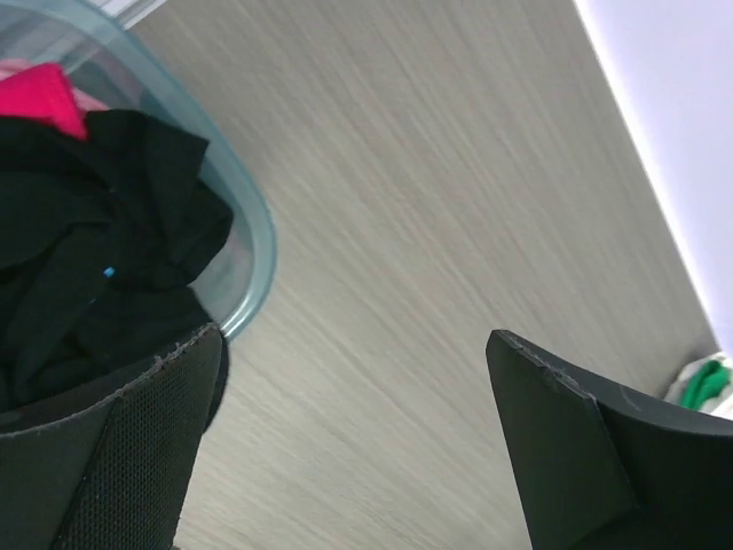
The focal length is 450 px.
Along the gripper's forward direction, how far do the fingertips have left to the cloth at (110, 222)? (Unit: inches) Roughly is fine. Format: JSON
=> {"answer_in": 5}
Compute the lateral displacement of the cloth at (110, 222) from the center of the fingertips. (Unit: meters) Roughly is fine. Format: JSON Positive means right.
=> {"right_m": -0.15}
